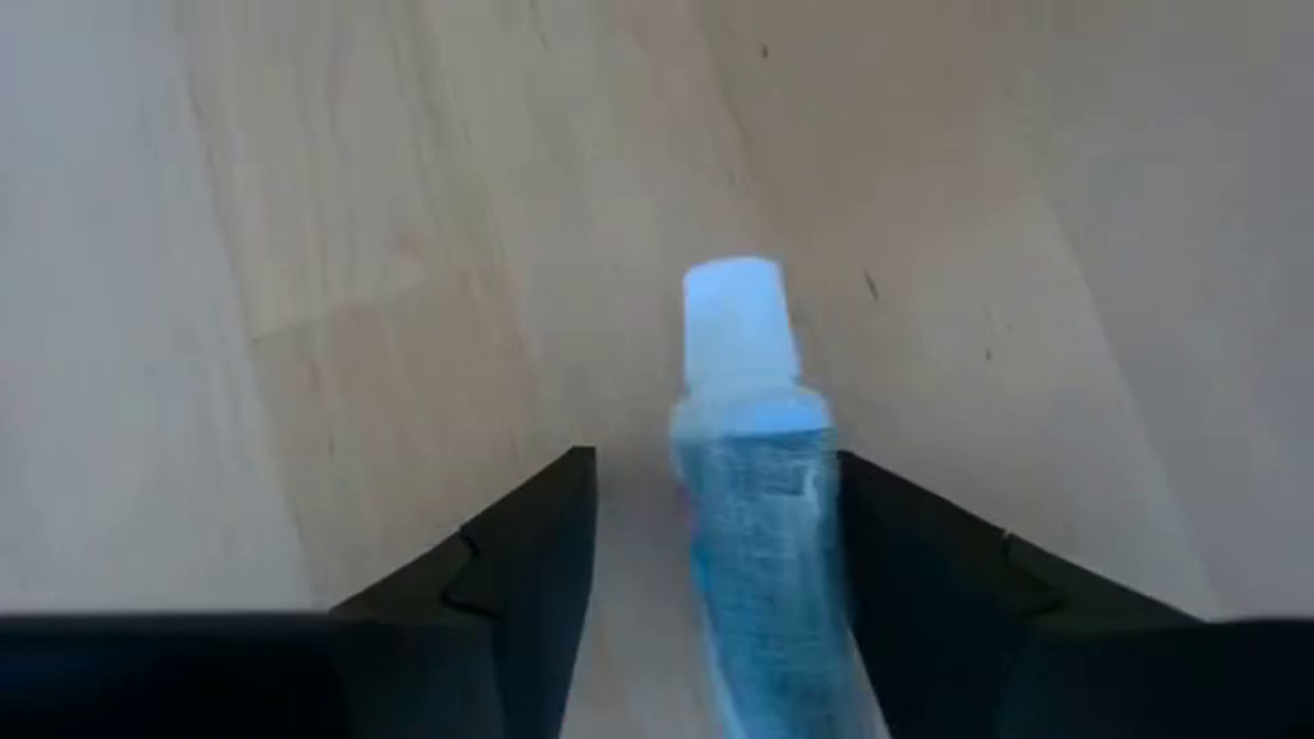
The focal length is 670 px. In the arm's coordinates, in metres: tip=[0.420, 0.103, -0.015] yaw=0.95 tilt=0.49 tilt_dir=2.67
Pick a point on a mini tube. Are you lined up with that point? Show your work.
Mini tube: at (758, 536)
Going straight down, the gripper lands at: (718, 480)
Gap right in the picture ≈ 0.006 m
Gap up in the picture ≈ -0.007 m
Picture right, in the arm's axes = (cos(yaw), sin(yaw)) = (cos(0.95), sin(0.95)) = (0.582, 0.813)
Picture up, in the arm's axes = (-sin(yaw), cos(yaw)) = (-0.813, 0.582)
Move = gap right × picture right + gap up × picture up = 0.006 × (0.582, 0.813) + (-0.007) × (-0.813, 0.582) = (0.009, 0.001) m
Target = tip + move = (0.420, 0.103) + (0.009, 0.001) = (0.429, 0.104) m
Distance to move = √(0.009² + 0.001²) = 0.009 m
Lined up (within 0.02 m)? 0.009 < 0.02, so yes
